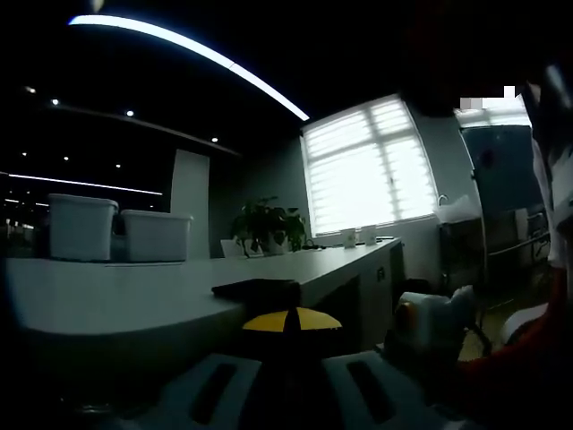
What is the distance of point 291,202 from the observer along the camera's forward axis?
2977 mm

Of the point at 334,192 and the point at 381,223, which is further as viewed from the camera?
the point at 334,192

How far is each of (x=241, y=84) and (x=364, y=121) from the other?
1.89 meters

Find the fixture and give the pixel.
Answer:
(254, 288)

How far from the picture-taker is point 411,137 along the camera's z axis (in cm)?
192.2

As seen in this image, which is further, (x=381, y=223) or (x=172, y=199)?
(x=172, y=199)

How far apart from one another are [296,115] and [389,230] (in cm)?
208.3

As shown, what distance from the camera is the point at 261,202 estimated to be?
3.673 ft

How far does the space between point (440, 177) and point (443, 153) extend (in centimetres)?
32.2

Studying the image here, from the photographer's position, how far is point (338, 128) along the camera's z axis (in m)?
2.62

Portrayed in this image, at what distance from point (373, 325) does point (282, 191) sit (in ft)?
9.45

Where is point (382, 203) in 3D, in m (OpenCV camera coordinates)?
(1.109, -0.187, 2.140)

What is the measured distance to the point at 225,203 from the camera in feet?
13.55

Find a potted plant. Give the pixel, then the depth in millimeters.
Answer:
[266,226], 996 millimeters

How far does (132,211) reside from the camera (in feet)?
2.09

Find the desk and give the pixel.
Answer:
(134,296)

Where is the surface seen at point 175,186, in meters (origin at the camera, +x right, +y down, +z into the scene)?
(-1.932, -0.534, 2.685)

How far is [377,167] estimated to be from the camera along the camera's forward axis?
2.21 meters

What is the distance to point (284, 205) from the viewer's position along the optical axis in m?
3.06

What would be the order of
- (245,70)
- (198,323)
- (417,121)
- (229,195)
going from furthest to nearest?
1. (229,195)
2. (417,121)
3. (245,70)
4. (198,323)
